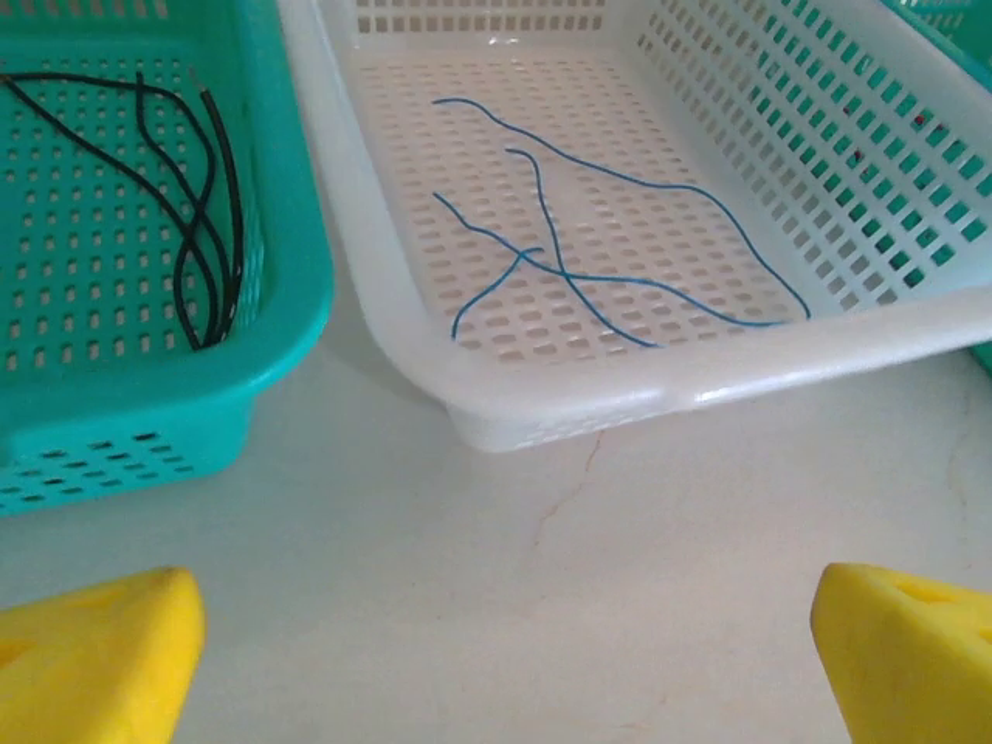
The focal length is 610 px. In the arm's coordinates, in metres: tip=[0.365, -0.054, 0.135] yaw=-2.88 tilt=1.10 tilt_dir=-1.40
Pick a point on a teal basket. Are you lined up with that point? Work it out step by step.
Teal basket: at (112, 406)
Going straight down, the gripper lands at: (443, 709)
Error right in the image ≈ -0.073 m
Error up in the image ≈ 0.035 m
Image right, in the arm's axes = (cos(yaw), sin(yaw)) = (cos(-2.88), sin(-2.88)) = (-0.966, -0.259)
Image up, in the arm's axes = (-sin(yaw), cos(yaw)) = (0.259, -0.966)
Move = error right * image right + error up * image up = -0.073 * (-0.966, -0.259) + 0.035 * (0.259, -0.966) = (0.080, -0.015) m
Target = tip + move = (0.365, -0.054) + (0.080, -0.015) = (0.445, -0.069) m
Distance to move = sqrt(0.080^2 + (-0.015)^2) = 0.081 m
Lined up (within 0.02 m)? 0.081 >= 0.02, so no
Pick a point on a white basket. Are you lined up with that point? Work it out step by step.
White basket: at (834, 130)
Going straight down, the gripper lands at: (443, 709)
Error right in the image ≈ 0.169 m
Error up in the image ≈ 0.237 m
Image right, in the arm's axes = (cos(yaw), sin(yaw)) = (cos(-2.88), sin(-2.88)) = (-0.966, -0.259)
Image up, in the arm's axes = (-sin(yaw), cos(yaw)) = (0.259, -0.966)
Move = error right * image right + error up * image up = 0.169 * (-0.966, -0.259) + 0.237 * (0.259, -0.966) = (-0.102, -0.273) m
Target = tip + move = (0.365, -0.054) + (-0.102, -0.273) = (0.263, -0.327) m
Distance to move = sqrt((-0.102)^2 + (-0.273)^2) = 0.291 m
Lined up (within 0.02 m)? 0.291 >= 0.02, so no
